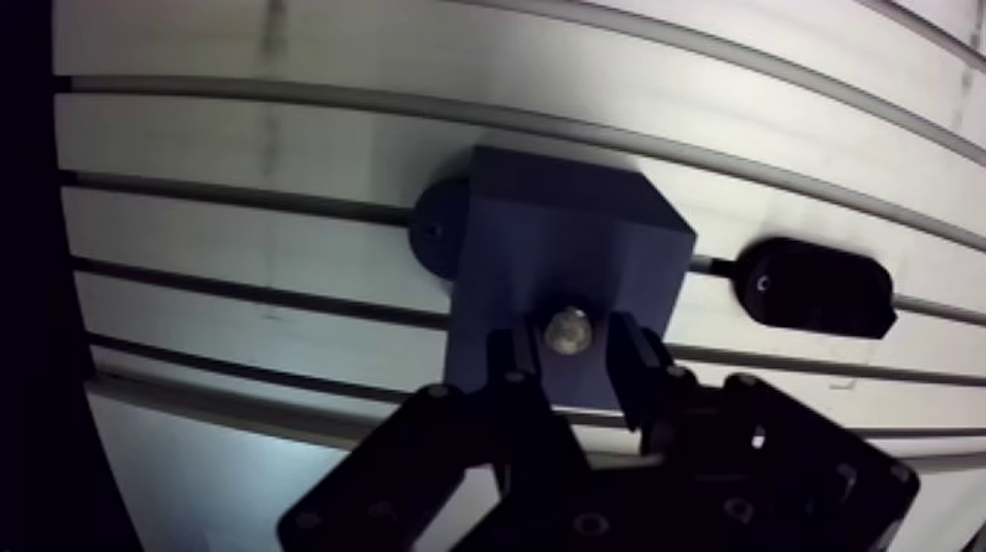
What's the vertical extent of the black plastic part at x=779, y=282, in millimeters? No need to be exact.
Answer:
approximately 37 millimeters
